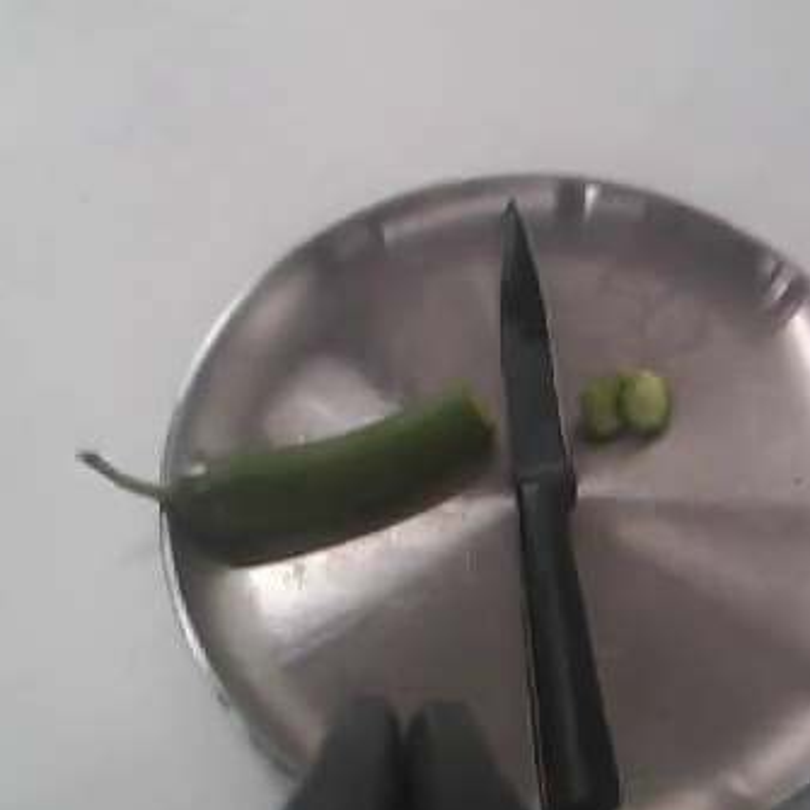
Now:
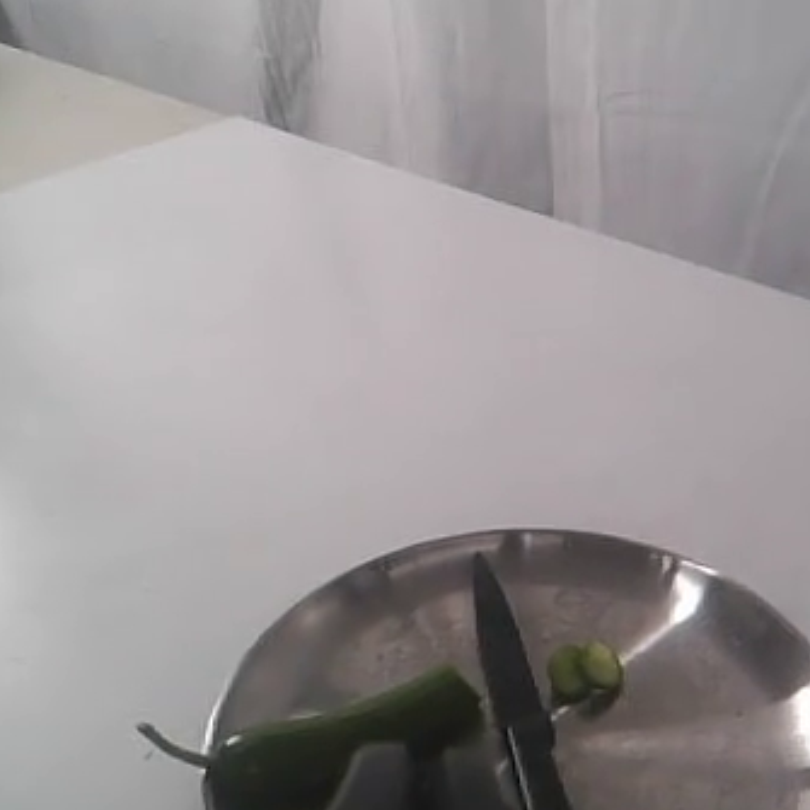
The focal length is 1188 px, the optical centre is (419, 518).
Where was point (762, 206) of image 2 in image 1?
out of view
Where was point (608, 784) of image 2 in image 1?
[632, 563]
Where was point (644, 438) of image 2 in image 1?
[740, 39]
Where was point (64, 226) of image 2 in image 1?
out of view
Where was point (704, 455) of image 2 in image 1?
out of view
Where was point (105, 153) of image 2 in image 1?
out of view
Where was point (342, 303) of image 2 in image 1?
out of view
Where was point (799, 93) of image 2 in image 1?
out of view
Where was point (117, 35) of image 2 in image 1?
out of view
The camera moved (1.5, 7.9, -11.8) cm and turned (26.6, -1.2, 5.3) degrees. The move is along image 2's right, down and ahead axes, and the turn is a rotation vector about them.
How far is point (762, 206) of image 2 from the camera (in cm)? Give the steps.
Match in image 1: out of view, so can't triangulate
Depth ≈ 98.0 cm
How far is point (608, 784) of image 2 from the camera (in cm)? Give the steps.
Match in image 1: (632, 563)
Lens distortion: small
Without the rotation = (632, 563) rotated by (-26.6, 1.2, -5.3) degrees = (721, 1145)
Parallax in y = 1145 - 784 = 361 px
Pixels from centre = 1145 - 518 = 627 px
Depth = (focal length · move down - pixels from centre · move ahead) / parallax = (1188 · 7.9 - 627 · (-11.8)) / 361 = (9385.2 - (-7398.6)) / 361 = 16783.8 / 361 = 46.5 cm
